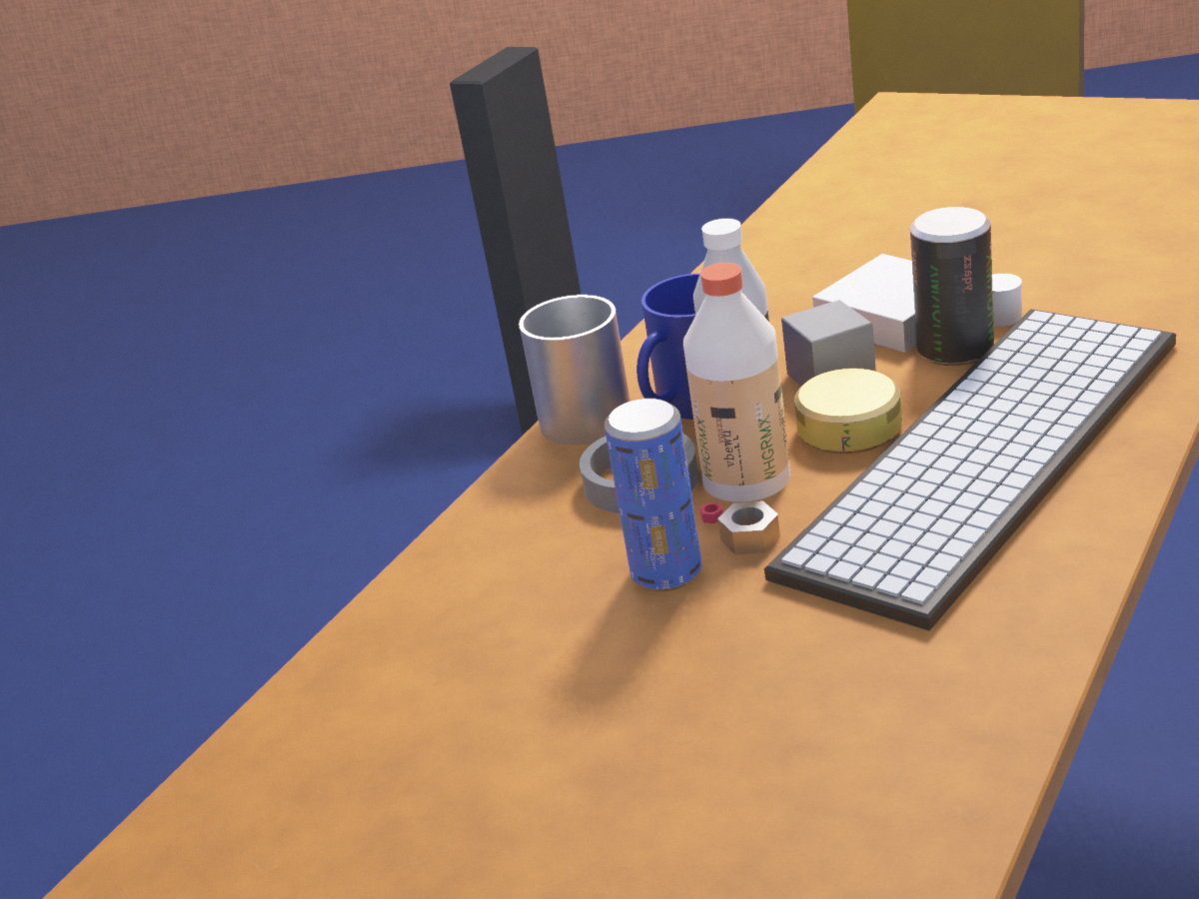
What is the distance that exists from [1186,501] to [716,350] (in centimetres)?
164.5

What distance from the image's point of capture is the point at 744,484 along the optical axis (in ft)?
3.94

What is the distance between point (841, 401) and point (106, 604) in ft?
6.18

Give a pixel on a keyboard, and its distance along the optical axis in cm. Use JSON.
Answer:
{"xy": [970, 468], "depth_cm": 117.0}

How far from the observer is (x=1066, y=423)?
1205mm

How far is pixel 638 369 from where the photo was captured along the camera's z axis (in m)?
1.29

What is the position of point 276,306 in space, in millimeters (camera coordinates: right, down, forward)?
(-786, -349, 3800)

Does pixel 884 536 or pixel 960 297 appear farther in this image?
pixel 960 297

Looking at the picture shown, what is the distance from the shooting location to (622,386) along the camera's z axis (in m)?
1.32

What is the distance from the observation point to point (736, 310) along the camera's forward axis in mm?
1148

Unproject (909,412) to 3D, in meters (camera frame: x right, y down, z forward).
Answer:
(0.256, -0.031, 1.288)

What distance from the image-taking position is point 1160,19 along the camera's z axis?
4.28 metres

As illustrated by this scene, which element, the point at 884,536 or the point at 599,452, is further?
the point at 599,452

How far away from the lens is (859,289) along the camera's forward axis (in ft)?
4.68

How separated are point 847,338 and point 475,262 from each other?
8.577ft

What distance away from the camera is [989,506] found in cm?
112.4

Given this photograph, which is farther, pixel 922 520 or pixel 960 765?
pixel 922 520

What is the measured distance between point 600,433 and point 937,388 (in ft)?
0.94
